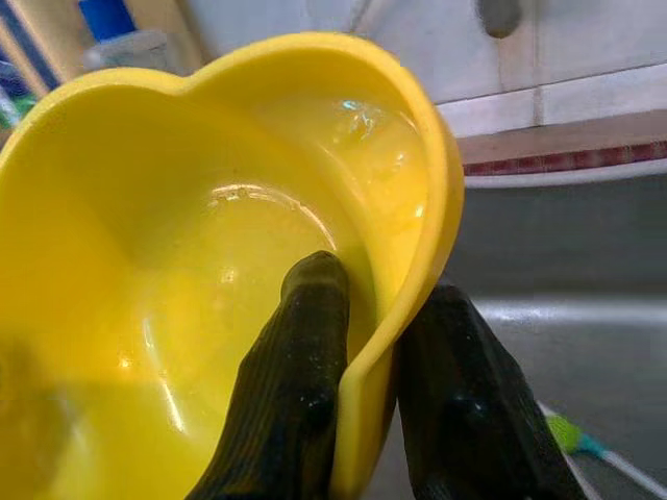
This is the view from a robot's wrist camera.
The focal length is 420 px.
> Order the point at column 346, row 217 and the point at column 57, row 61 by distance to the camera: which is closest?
The point at column 346, row 217.
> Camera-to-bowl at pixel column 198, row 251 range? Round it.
5in.
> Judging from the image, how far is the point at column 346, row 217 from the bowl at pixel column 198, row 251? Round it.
2in.
